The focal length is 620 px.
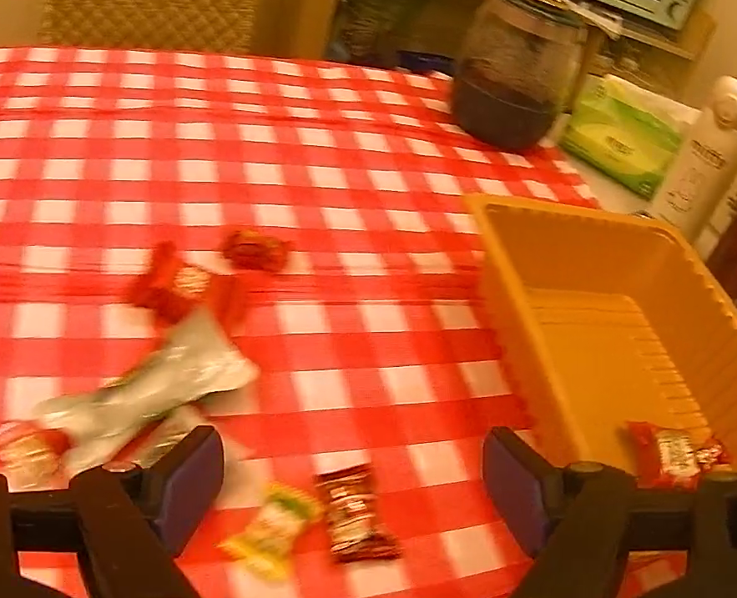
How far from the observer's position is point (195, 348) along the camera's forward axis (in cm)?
32.2

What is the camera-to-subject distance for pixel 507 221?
44.0 centimetres

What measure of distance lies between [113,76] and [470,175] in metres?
0.371

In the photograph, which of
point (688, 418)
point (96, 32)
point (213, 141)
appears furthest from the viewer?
point (96, 32)

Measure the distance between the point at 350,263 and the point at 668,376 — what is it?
0.264 meters

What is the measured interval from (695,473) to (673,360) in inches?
5.48

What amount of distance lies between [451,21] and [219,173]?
3.955 ft

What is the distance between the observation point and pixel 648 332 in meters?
0.479

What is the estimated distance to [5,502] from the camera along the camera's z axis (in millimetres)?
81

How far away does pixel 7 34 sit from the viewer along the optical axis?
120.4 cm

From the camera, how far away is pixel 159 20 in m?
1.090

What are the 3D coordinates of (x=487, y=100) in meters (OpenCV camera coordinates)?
(0.122, -0.204, 0.610)

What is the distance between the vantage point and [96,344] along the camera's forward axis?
1.099 feet

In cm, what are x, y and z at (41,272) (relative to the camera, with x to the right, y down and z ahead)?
(-20.8, -1.6, 35.8)

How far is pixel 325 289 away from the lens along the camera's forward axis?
0.417 m

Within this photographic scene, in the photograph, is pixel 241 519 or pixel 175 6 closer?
pixel 241 519

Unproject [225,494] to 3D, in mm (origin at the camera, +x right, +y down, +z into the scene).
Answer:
(-71, 98, 294)

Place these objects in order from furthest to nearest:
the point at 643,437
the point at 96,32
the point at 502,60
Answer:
the point at 96,32
the point at 502,60
the point at 643,437

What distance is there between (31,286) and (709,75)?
1454mm

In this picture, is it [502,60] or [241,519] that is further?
[502,60]

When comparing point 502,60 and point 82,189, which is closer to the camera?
point 82,189

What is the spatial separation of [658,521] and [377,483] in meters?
0.248

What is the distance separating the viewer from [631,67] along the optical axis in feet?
4.254
